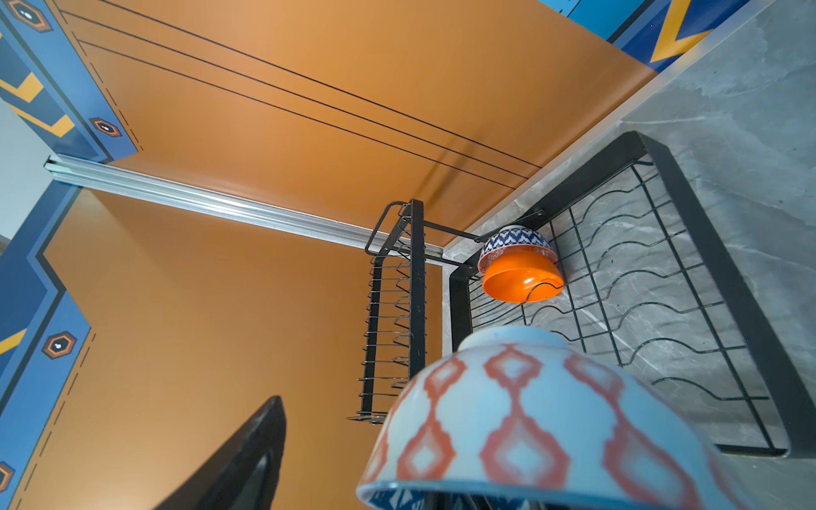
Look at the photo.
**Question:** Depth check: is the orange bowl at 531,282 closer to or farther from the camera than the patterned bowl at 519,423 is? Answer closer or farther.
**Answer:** Farther.

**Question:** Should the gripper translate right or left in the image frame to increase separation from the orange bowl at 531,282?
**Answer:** Left.

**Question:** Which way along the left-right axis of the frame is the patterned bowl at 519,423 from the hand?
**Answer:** Right.

